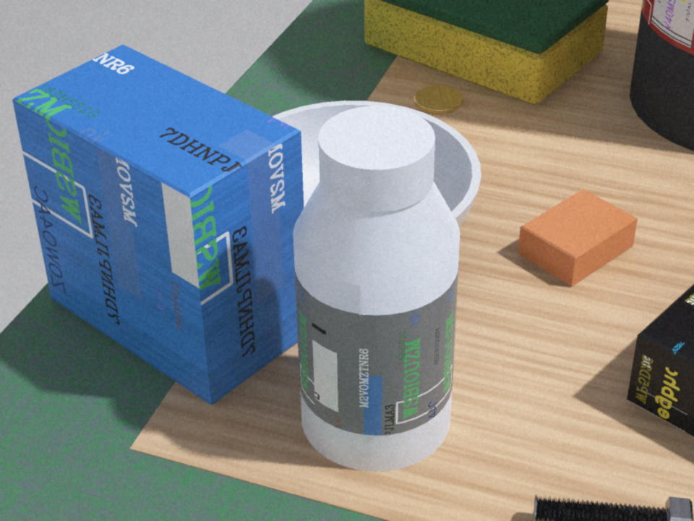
**Estimate the camera's range to the bottle located at <376, 293>.**
The depth is 34.3 cm.

**So how far away from us is the box located at <166, 215> in this picture?**
Roughly 37.0 cm.

**Along the viewing direction, how far away is the block located at <577, 236>?**
It's roughly 45.0 cm from the lens.

**Is the separation between the surface at <306, 345> and the camera under 58 cm? Reply YES or NO.**
YES.

**From the viewpoint of this shot, is the surface at <244, 433> under 73 cm away? Reply YES or NO.**
YES.

